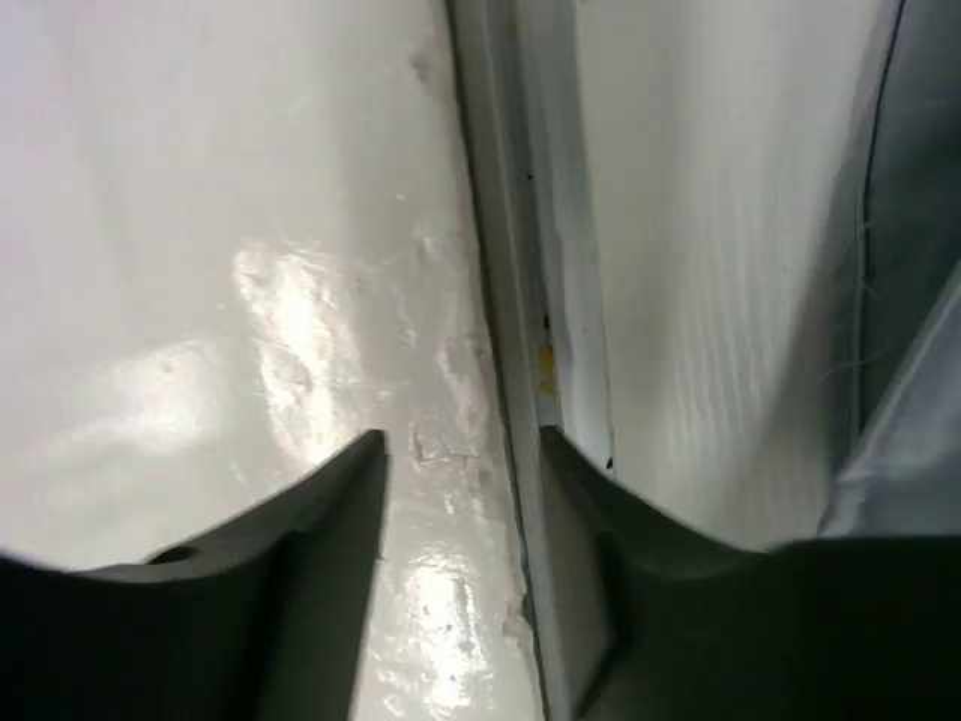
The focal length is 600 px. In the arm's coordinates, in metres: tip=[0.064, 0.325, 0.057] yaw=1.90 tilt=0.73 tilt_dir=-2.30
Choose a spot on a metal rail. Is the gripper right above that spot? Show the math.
Metal rail: at (518, 301)
Going straight down, the gripper lands at: (512, 400)
Gap right in the image ≈ 0.003 m
Gap up in the image ≈ 0.030 m
Image right, in the arm's axes = (cos(yaw), sin(yaw)) = (cos(1.90), sin(1.90)) = (-0.323, 0.946)
Image up, in the arm's axes = (-sin(yaw), cos(yaw)) = (-0.946, -0.323)
Move = gap right × image right + gap up × image up = 0.003 × (-0.323, 0.946) + 0.030 × (-0.946, -0.323) = (-0.029, -0.007) m
Goal = tip + move = (0.064, 0.325) + (-0.029, -0.007) = (0.035, 0.318) m
Length of the move = √((-0.029)² + (-0.007)²) = 0.030 m
Lined up (within 0.02 m)? 0.030 ≥ 0.02, so no
